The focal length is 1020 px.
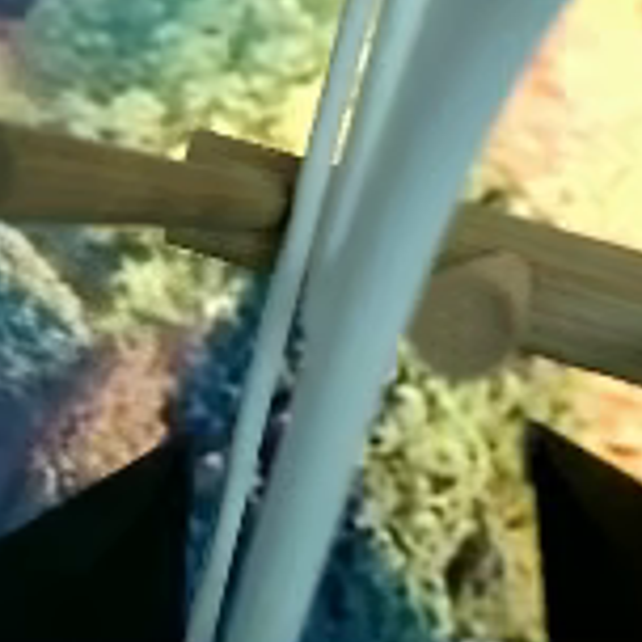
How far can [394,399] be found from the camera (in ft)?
0.579

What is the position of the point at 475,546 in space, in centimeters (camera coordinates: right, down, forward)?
(2.7, 3.9, 17.5)

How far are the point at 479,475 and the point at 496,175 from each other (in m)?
0.051

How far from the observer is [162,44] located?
7.28 inches

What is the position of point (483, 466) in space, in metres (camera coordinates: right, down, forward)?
(0.028, 0.025, 0.174)

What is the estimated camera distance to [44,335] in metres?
0.193

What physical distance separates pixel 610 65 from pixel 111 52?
89 mm

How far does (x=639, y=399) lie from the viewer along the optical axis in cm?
16.7

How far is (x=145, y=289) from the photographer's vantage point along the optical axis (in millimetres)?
188

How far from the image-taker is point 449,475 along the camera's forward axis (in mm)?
175

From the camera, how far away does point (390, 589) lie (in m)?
0.179

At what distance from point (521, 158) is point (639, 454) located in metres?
0.053

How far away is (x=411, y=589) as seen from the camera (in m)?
0.178

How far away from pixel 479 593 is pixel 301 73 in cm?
9.6

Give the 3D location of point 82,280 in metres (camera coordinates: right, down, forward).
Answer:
(-0.045, -0.008, 0.191)

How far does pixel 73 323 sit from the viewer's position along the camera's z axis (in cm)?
19.1

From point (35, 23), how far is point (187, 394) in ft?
0.248
